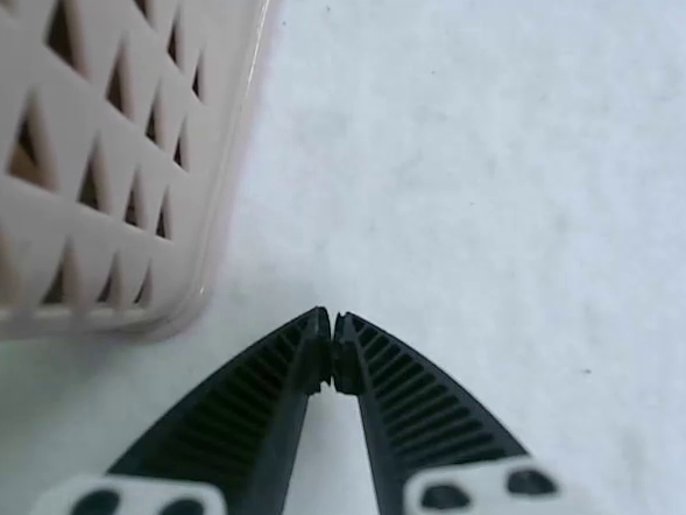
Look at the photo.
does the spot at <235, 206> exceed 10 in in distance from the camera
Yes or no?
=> No.
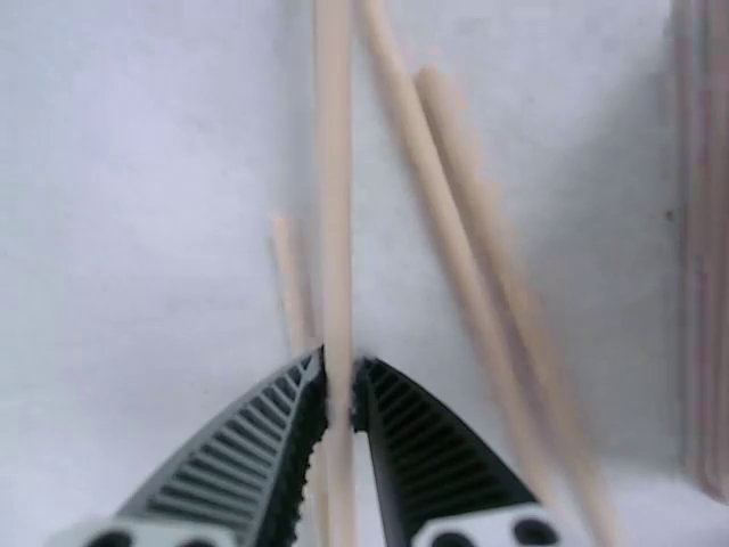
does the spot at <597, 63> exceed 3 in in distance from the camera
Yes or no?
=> Yes.
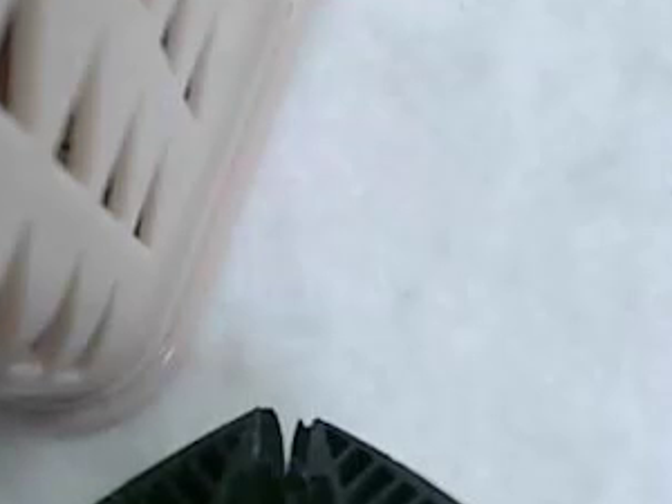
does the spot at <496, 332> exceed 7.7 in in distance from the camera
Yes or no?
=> No.
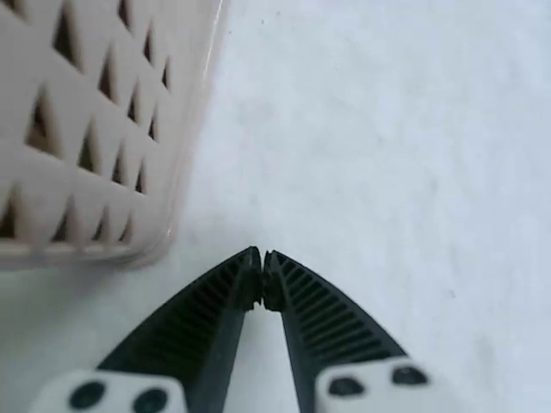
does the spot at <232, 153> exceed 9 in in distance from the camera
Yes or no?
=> No.
